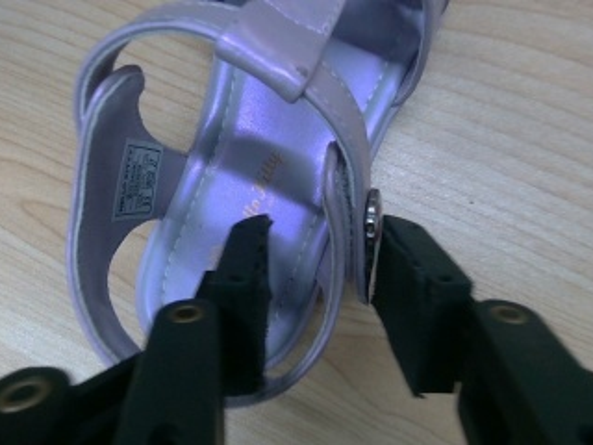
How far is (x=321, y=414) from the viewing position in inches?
5.16

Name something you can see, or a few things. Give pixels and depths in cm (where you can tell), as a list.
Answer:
- metal stud [371,217]
- sandal [204,177]: 11.5 cm

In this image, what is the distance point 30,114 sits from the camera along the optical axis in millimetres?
138

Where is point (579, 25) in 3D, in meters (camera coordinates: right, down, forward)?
(0.092, -0.064, 0.131)

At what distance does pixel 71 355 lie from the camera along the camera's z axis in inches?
5.33

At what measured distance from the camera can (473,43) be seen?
133 mm

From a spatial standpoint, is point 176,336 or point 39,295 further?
point 39,295

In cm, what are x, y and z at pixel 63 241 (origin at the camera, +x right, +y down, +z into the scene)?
(-8.0, 0.7, 13.6)

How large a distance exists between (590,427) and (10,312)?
16.1cm

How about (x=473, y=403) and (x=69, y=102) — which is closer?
(x=473, y=403)

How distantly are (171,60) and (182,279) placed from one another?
7.6 centimetres

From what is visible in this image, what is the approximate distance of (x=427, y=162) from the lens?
13.2 centimetres

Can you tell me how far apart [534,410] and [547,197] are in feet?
0.329

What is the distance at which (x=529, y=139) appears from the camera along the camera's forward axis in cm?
13.1

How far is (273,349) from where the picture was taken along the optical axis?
0.113 meters

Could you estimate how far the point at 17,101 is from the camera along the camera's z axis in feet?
0.455

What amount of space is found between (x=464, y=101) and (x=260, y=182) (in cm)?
7.4
